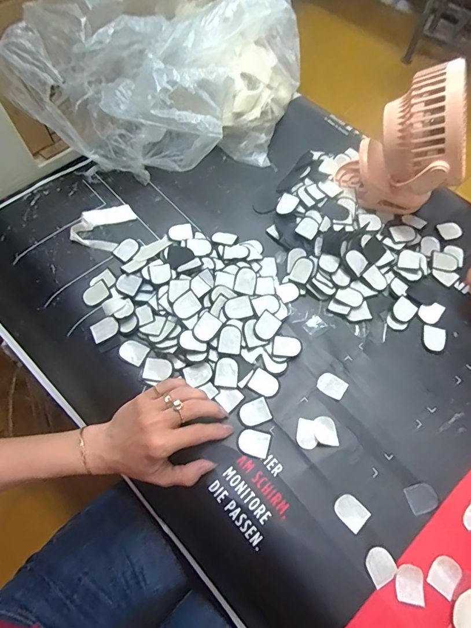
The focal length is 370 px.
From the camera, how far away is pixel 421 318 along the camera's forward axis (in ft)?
1.435

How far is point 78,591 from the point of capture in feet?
1.402

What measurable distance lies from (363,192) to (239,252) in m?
0.192

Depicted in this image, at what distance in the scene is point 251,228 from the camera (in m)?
0.490

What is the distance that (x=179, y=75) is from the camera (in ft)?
1.343

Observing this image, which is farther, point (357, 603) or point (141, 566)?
point (141, 566)

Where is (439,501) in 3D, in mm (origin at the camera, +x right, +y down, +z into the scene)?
(196, 180, 359)

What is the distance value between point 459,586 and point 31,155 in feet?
2.319

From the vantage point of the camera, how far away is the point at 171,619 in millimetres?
467

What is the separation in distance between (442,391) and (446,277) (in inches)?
5.84

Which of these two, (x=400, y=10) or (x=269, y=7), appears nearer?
(x=269, y=7)

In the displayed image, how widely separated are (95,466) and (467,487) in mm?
367

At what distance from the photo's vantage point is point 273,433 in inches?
15.21

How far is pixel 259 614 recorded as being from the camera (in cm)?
42.8

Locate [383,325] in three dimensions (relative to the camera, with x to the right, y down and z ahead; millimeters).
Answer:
(173, 13, 436)

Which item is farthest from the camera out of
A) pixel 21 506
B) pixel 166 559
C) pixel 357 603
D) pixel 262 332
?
pixel 21 506

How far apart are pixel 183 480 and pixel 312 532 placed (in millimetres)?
130

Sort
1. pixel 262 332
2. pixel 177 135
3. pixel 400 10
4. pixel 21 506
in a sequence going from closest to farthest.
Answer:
pixel 262 332, pixel 177 135, pixel 21 506, pixel 400 10

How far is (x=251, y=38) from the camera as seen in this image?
49.4 centimetres

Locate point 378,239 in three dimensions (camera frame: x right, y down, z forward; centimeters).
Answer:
(18.2, -9.6, 47.7)

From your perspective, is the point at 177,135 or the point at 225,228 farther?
the point at 177,135

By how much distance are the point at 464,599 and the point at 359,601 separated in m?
0.090

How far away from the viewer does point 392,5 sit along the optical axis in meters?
2.004
